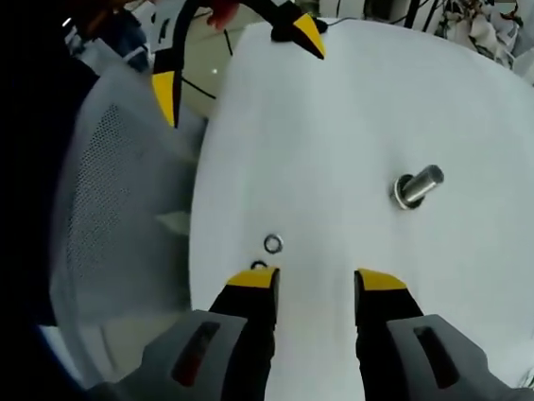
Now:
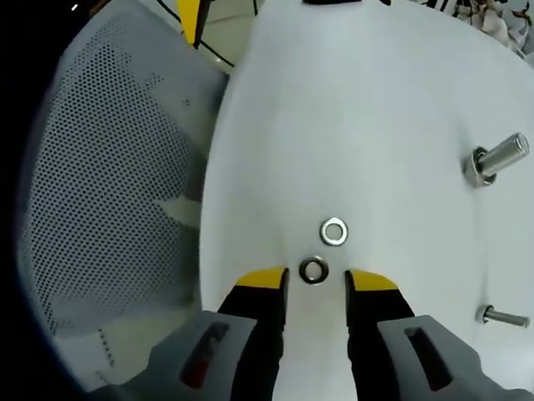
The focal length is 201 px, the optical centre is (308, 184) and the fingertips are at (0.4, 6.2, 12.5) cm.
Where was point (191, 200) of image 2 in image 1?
[183, 212]
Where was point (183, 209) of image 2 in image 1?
[176, 221]
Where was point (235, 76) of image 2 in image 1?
[213, 119]
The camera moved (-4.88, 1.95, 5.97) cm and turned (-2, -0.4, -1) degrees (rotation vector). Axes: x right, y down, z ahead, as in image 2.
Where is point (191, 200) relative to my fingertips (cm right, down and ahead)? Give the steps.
Same point in image 1: (183, 212)
Lens distortion: too large to triangulate
Depth by eye ≈ 14.4 cm
Right of the camera ≈ -9.6 cm
Down from the camera ≈ 1.3 cm
From the fingertips = (right, down, depth) - fingertips = (-9.6, 1.3, 14.4) - (0.4, 6.2, 12.5) = (-10.0, -4.9, 1.9) cm
Between the fingers? no
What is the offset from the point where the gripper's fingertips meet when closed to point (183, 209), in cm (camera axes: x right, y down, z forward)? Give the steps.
Same point in image 1: (176, 221)
Lens distortion: too large to triangulate
Depth by eye ≈ 13.7 cm
Right of the camera ≈ -9.9 cm
Down from the camera ≈ 2.0 cm
From the fingertips = (right, down, depth) - fingertips = (-9.9, 2.0, 13.7) - (0.4, 6.2, 12.5) = (-10.3, -4.2, 1.2) cm
Between the fingers? no
